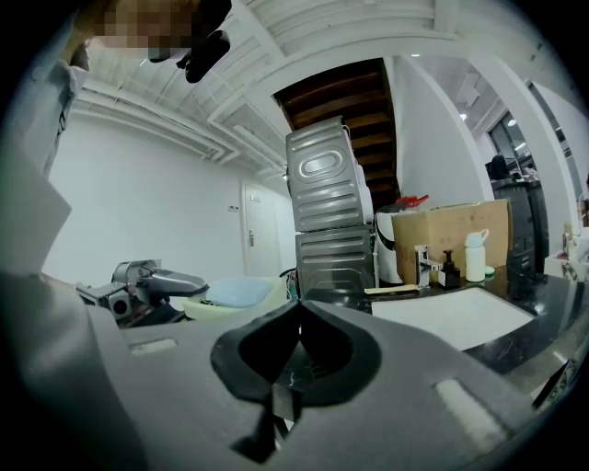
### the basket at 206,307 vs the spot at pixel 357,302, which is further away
spot at pixel 357,302

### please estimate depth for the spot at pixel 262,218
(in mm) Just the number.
3021

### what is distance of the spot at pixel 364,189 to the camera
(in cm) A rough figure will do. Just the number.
84

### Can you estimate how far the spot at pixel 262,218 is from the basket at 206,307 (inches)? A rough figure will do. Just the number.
118

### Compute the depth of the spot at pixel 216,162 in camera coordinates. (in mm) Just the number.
2061

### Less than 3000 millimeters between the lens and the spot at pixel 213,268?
yes

